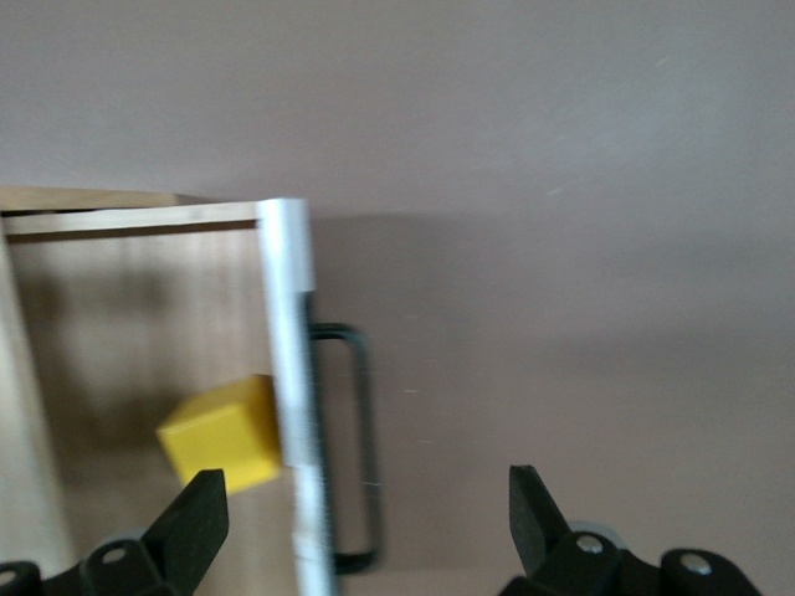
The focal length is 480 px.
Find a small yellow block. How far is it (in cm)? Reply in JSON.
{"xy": [225, 427], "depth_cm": 26.2}
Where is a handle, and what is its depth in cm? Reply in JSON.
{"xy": [345, 561], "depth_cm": 31.7}
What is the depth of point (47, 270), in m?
0.288
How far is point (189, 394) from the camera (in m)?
0.312
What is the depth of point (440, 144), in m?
0.411
